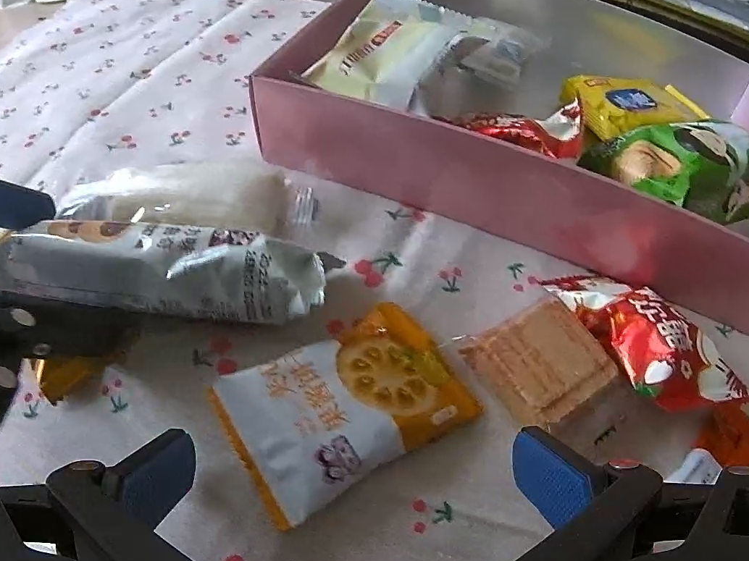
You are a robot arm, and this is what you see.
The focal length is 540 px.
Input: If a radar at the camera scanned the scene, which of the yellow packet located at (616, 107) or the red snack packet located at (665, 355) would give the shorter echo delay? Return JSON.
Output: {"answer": "the red snack packet"}
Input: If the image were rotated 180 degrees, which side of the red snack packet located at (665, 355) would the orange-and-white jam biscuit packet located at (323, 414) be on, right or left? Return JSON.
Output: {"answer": "right"}
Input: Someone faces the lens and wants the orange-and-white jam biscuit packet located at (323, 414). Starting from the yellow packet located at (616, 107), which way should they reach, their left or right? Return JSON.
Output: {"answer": "right"}
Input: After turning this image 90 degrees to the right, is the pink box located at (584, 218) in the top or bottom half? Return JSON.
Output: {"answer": "bottom"}
